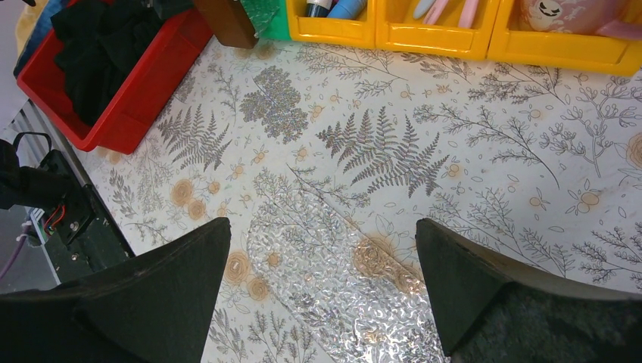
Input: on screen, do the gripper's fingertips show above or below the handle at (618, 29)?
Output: Below.
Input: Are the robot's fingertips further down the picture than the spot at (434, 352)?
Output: No.
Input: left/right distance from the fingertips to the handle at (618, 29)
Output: Right 250 millimeters.
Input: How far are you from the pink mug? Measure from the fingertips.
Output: ~296 millimeters.
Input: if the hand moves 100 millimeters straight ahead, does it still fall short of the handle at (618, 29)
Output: Yes.
